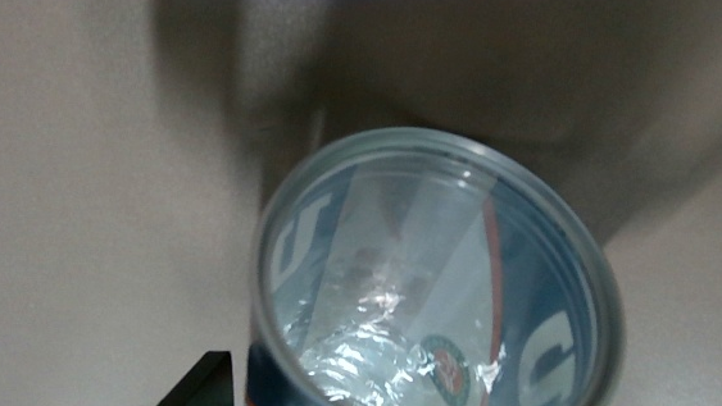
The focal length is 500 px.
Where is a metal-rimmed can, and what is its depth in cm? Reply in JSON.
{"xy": [436, 350], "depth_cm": 15.8}
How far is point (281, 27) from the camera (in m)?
0.106
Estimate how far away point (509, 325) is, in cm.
14.3
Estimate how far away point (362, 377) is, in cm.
17.0
